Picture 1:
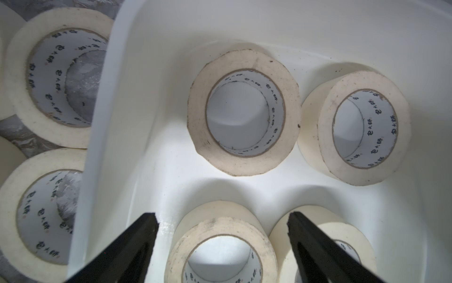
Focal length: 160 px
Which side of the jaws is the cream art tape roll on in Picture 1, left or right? right
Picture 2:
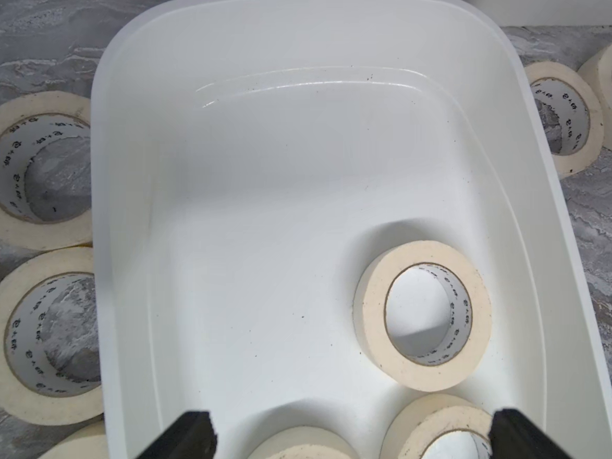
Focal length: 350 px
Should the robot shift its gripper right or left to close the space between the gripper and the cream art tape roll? left
